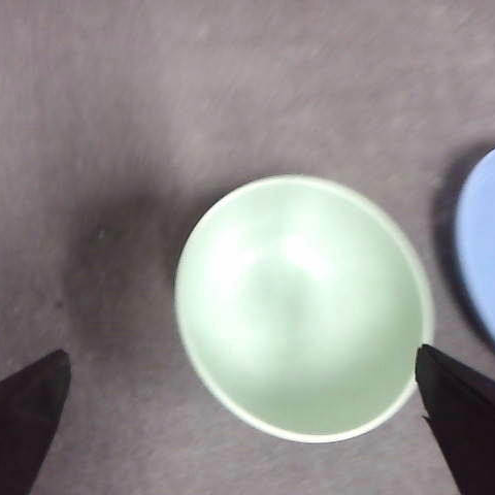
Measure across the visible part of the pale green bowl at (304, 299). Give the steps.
True size ≈ 14.0 cm
Edge pixels: (262, 430), (342, 186)
Size in the image = sqrt((342 - 262)^2 + (430 - 186)^2) = 257 px
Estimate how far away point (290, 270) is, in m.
0.30
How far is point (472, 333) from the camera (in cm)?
31.7
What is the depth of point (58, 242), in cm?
27.3
